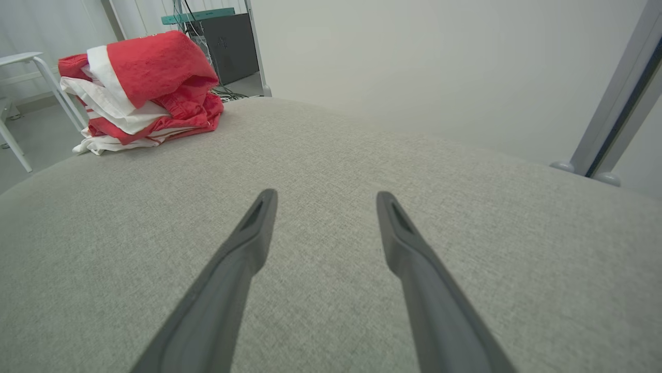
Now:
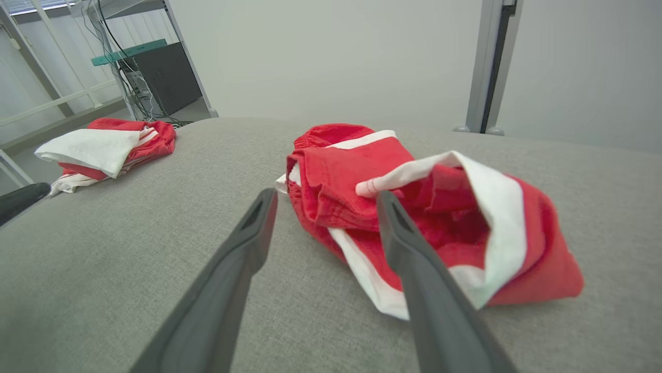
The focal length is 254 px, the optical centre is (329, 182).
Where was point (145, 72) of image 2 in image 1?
[208, 38]
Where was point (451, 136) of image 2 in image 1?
[589, 187]
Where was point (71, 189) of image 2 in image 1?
[98, 151]
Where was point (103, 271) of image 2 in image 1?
[90, 284]
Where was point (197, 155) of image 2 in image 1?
[241, 141]
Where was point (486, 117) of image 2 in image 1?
[600, 159]
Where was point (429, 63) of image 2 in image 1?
[540, 76]
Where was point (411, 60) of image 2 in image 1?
[517, 69]
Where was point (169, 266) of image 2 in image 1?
[169, 310]
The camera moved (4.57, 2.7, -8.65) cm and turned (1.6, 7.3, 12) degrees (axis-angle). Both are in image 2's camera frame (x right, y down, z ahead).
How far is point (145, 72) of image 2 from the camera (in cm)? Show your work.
Same point in image 1: (208, 38)
Lens distortion: small
With the camera's turn undone = (208, 38) rotated by (-1.6, -7.3, -12) degrees = (138, 70)
Parallax in x = 138 - 145 = -7 px, too small to triangulate
Depth: about 179.5 cm
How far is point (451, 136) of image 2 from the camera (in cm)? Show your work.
Same point in image 1: (589, 187)
Lens distortion: too large to triangulate
Depth: about 34.6 cm
